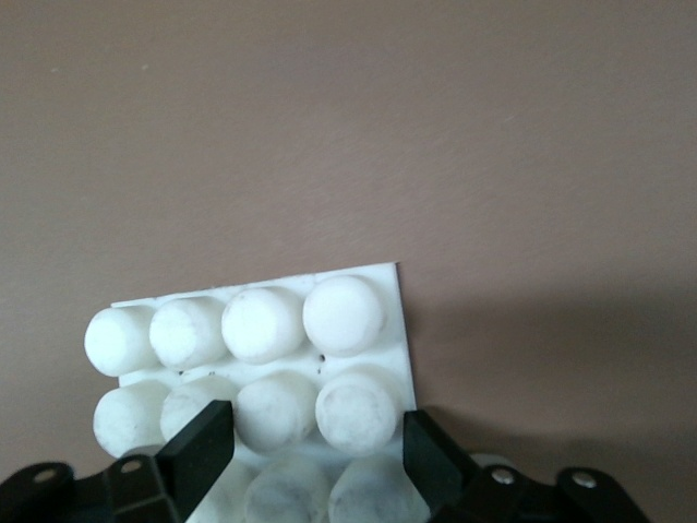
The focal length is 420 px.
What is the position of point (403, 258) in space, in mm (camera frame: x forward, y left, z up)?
(151, -19, 1)

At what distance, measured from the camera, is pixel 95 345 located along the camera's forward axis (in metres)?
0.159

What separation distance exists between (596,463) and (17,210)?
276 millimetres

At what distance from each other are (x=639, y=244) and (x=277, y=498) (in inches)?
5.62

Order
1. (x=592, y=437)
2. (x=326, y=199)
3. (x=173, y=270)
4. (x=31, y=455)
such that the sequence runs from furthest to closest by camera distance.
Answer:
(x=31, y=455)
(x=173, y=270)
(x=326, y=199)
(x=592, y=437)

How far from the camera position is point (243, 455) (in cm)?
15.8

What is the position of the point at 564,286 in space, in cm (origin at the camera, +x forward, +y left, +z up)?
(13.4, -6.9, -0.8)

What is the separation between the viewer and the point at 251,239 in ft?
0.560

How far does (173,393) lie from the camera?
15.2 centimetres

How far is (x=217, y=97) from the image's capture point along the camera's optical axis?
17.8cm

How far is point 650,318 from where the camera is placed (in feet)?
0.419

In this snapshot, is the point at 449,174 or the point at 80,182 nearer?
the point at 449,174

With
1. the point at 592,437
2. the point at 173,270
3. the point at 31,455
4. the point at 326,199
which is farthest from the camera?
the point at 31,455

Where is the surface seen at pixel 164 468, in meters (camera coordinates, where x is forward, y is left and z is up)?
(0.108, 0.047, -0.053)

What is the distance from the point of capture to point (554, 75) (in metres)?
0.137

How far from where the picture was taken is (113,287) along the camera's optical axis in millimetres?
193

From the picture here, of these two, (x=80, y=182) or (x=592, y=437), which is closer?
(x=592, y=437)

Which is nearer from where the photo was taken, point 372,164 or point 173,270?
point 372,164

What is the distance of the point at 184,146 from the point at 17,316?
128 millimetres

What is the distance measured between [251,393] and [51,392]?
127 mm

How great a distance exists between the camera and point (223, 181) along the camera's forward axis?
0.577ft

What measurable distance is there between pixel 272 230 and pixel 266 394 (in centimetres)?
6.2

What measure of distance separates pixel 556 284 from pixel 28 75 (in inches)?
10.40
